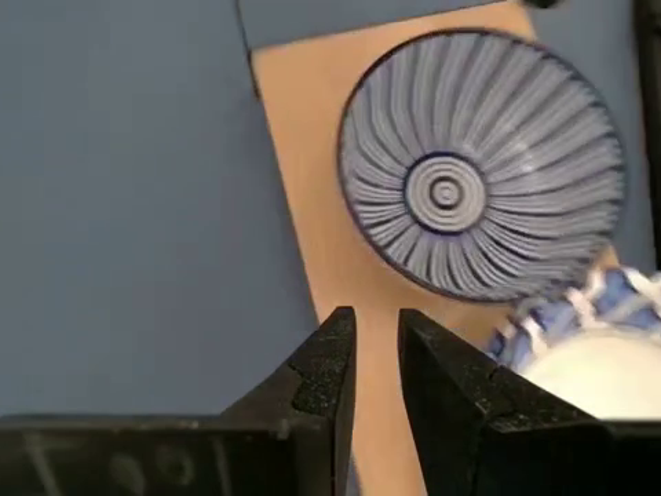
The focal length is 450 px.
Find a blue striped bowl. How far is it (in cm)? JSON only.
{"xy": [482, 160], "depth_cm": 22.8}
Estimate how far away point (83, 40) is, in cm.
35.8
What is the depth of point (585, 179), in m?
0.195
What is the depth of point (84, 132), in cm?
34.3
